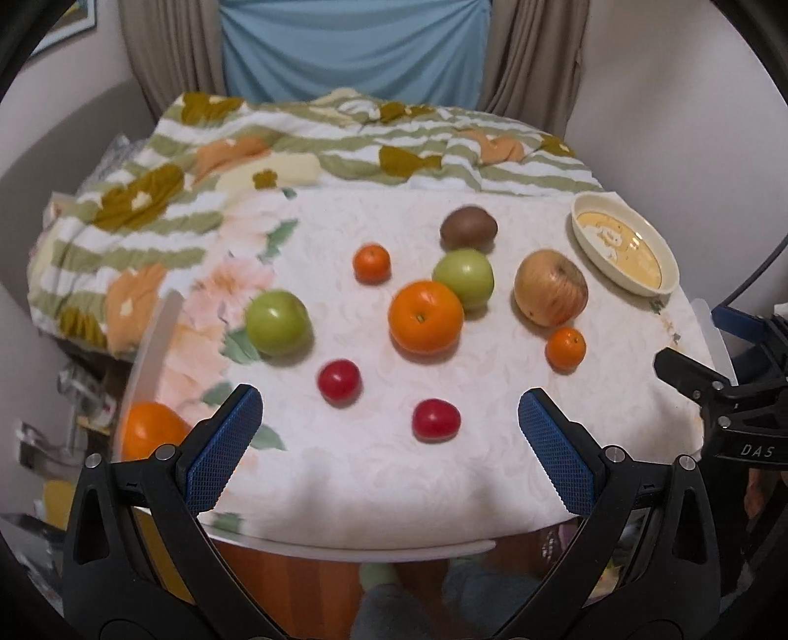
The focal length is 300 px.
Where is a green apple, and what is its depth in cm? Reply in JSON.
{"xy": [463, 270], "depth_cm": 24.1}
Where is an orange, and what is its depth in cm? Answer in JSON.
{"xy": [425, 314], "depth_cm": 21.7}
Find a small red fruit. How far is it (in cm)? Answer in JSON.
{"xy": [436, 418], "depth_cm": 19.1}
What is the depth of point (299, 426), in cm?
20.4
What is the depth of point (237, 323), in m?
0.253
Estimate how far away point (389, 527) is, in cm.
16.1
